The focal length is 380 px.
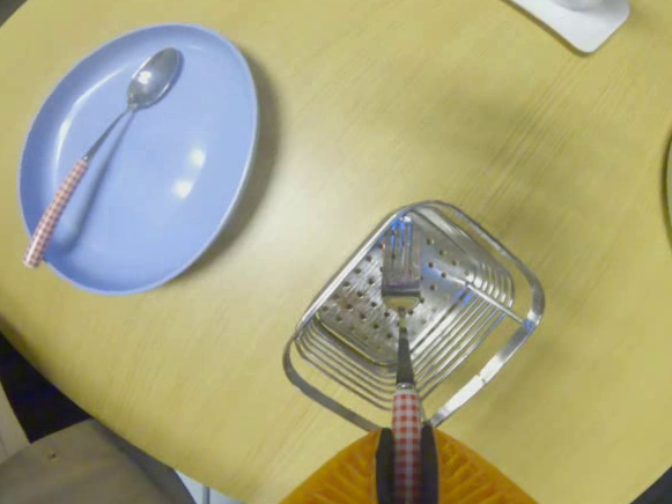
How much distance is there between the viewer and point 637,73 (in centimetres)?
21.2

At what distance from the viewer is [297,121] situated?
247mm

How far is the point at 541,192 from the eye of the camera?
23.9 cm

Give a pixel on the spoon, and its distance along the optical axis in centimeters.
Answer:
(154,80), 23.5 centimeters

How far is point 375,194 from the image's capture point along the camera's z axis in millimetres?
249

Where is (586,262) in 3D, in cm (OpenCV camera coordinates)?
(18.8, 0.6, 24.1)

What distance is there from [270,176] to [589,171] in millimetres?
232

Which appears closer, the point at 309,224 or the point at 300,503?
the point at 300,503

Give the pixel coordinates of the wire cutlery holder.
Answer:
[474,317]

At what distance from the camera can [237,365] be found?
266mm

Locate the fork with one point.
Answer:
[405,363]

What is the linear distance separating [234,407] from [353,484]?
0.676ft

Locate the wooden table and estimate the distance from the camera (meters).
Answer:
[418,86], 0.236 meters

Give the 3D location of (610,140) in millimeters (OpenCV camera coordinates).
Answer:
(205, -108, 226)

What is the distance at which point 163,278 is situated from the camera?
0.735ft

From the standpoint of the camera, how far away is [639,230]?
233 millimetres

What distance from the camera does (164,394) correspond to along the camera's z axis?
27.3 cm

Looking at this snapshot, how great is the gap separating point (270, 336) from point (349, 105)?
0.629 ft

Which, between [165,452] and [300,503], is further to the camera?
[165,452]

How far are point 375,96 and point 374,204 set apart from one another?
87 mm

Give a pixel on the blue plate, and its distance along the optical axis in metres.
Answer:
[185,190], 0.247 metres
